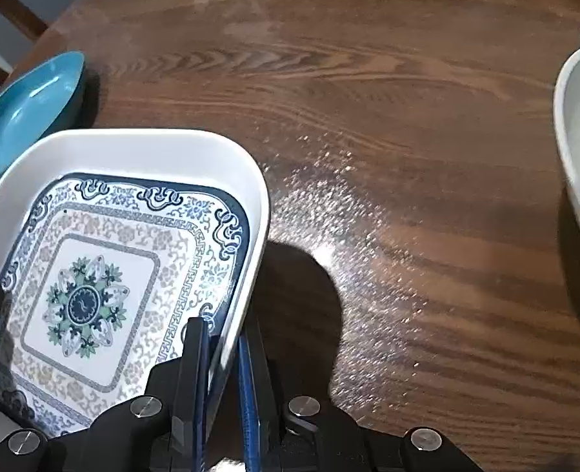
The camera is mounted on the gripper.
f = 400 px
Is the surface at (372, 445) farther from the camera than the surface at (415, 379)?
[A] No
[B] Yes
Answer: A
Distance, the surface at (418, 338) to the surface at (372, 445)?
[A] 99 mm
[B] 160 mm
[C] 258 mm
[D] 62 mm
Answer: A
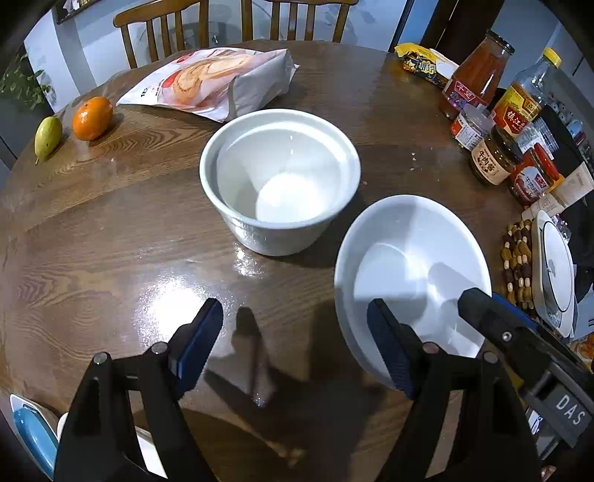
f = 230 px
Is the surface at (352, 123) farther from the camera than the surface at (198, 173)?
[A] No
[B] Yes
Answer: B
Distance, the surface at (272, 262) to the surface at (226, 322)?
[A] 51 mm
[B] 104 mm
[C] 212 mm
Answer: A
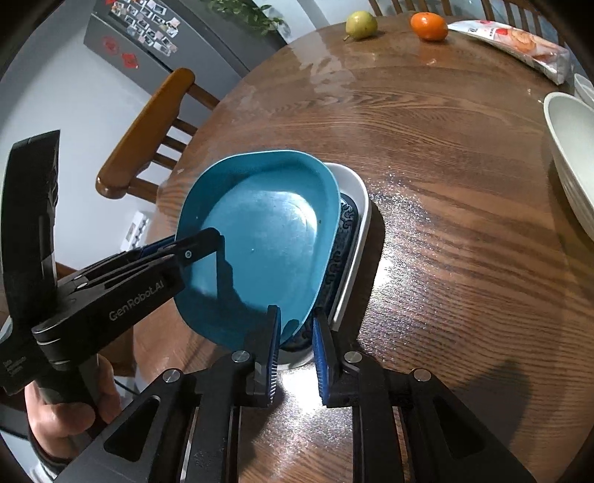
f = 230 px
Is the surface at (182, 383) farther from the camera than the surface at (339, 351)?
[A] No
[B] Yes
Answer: A
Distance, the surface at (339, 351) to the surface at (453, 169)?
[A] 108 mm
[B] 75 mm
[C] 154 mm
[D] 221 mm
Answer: C
